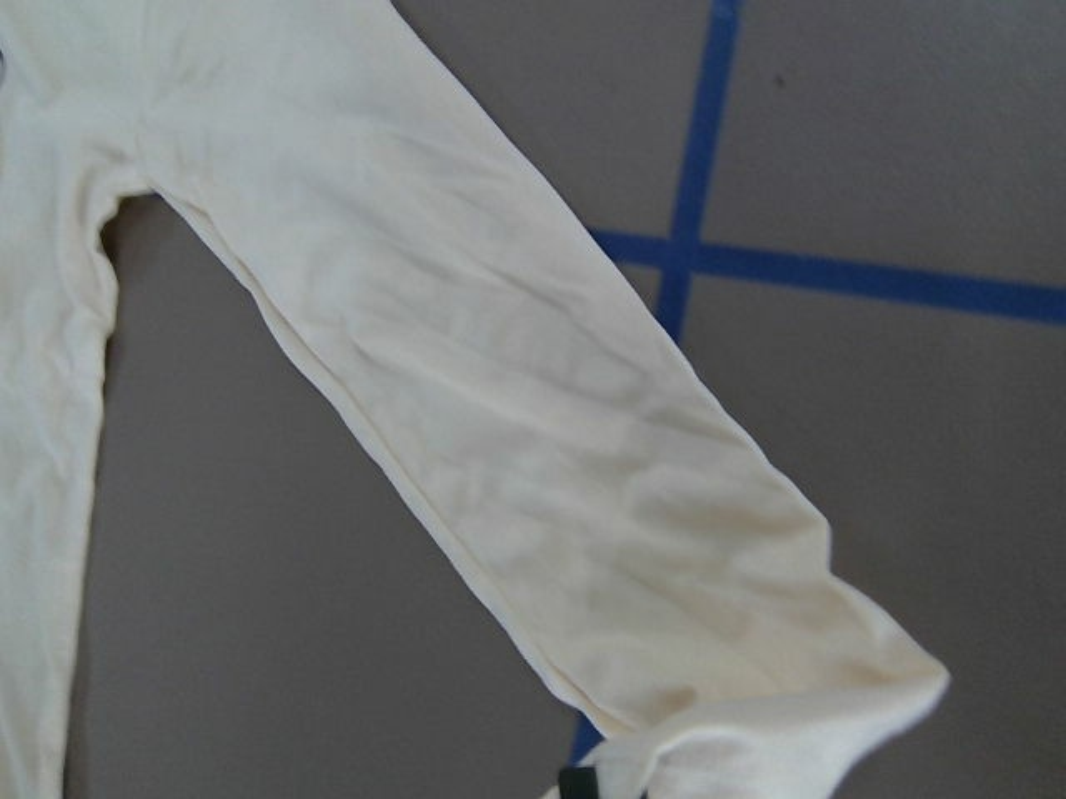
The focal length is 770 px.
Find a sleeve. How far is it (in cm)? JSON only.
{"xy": [638, 548], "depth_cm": 25.6}
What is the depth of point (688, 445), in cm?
25.0
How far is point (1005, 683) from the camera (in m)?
0.22
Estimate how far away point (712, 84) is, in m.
0.25
